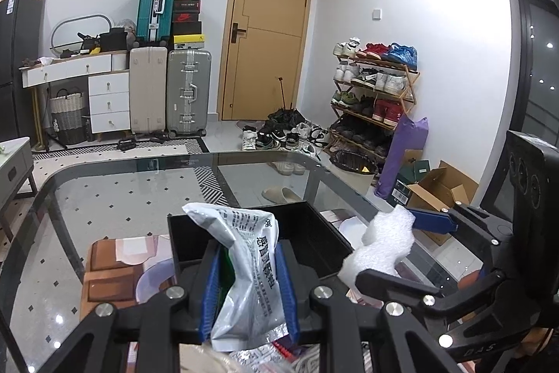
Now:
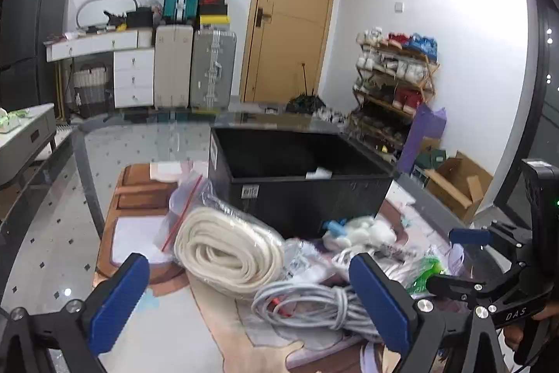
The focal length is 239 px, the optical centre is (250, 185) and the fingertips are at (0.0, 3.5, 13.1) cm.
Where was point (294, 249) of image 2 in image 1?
[254, 355]
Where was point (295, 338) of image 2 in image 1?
out of view
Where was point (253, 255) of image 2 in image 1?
out of view
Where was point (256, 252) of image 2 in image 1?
out of view
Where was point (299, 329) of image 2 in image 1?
out of view
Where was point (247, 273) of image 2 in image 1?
out of view
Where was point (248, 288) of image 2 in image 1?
out of view
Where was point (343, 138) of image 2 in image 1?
[312, 206]
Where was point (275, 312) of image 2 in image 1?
out of view
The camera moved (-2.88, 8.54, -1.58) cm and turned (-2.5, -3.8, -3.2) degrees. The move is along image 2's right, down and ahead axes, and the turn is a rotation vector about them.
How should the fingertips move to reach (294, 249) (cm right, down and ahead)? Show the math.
Match in image 1: (254, 355)
Lens distortion: too large to triangulate
Depth ≈ 19.1 cm
Right of the camera ≈ 3.6 cm
Down from the camera ≈ 5.3 cm
Offset = (right, down, depth) - fingertips = (3.6, 5.3, 19.1) - (0.0, 3.5, 13.1) = (3.6, 1.8, 6.0) cm
Between the fingers? no
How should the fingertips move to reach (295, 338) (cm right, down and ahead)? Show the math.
Match in image 1: out of view, so can't triangulate
Depth ≈ 14.6 cm
Right of the camera ≈ 3.3 cm
Down from the camera ≈ 11.1 cm
Offset = (right, down, depth) - fingertips = (3.3, 11.1, 14.6) - (0.0, 3.5, 13.1) = (3.3, 7.6, 1.5) cm
Between the fingers? no
